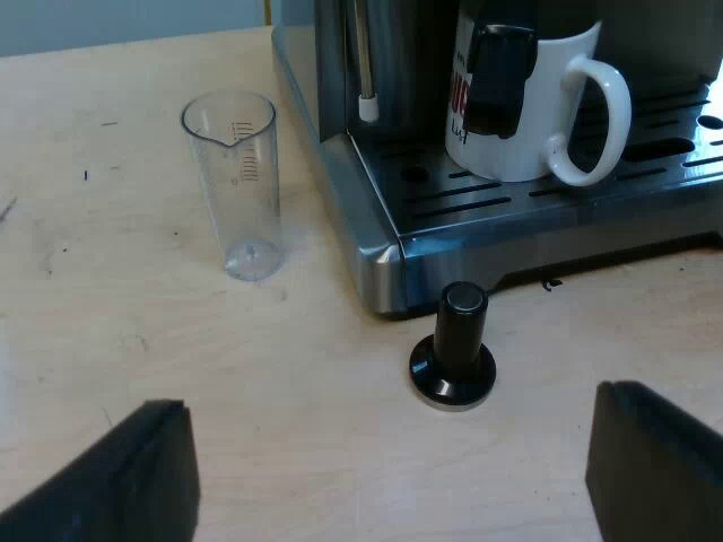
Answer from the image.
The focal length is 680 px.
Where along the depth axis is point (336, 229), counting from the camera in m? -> ~0.453 metres.
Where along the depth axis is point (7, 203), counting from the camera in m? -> ~0.494 metres.
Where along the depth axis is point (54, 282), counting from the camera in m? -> ~0.442 metres.
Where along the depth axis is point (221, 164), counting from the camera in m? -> ~0.371 metres.
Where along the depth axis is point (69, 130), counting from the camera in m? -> ~0.556 metres.
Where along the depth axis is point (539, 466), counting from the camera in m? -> ~0.359 metres.
